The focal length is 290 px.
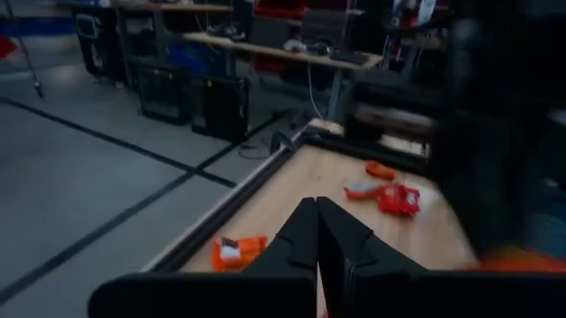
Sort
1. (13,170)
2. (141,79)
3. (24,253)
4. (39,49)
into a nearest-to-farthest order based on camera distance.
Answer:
(24,253)
(13,170)
(141,79)
(39,49)

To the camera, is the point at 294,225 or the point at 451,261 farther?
the point at 451,261

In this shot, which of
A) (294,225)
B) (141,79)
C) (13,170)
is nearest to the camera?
(294,225)

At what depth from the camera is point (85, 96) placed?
3207 millimetres

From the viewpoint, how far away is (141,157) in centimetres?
220.5

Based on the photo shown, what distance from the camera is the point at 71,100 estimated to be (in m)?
3.092

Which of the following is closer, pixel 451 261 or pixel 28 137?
pixel 451 261

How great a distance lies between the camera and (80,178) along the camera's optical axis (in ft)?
6.262

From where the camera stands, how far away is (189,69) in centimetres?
269.8

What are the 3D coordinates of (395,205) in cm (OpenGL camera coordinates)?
(19.5, -7.7, -50.2)

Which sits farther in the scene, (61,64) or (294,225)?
(61,64)

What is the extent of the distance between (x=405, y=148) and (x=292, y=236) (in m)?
0.705

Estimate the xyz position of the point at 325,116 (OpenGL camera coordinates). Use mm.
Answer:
(421, 466, -2943)

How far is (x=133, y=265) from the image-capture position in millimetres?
1356

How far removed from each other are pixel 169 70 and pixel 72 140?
3.264 ft

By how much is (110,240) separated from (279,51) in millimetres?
1837

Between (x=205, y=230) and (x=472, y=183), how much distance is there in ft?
1.159

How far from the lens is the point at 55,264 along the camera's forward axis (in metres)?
1.330

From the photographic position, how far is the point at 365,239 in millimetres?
70

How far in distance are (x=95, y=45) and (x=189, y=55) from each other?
4.275 ft

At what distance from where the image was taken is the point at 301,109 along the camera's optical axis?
3.145 metres

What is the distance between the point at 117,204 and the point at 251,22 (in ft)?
6.317

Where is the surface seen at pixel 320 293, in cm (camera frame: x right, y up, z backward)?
(4.4, -16.5, -35.5)
